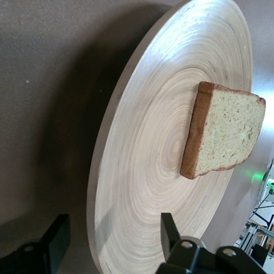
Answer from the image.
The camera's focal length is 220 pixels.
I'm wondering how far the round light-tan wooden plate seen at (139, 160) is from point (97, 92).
It's about 7.1 cm.
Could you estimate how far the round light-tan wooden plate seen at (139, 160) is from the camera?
Depth: 19.7 cm.
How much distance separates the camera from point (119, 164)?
Estimated at 16.0 cm.
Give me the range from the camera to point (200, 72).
Close to 24.1 cm.
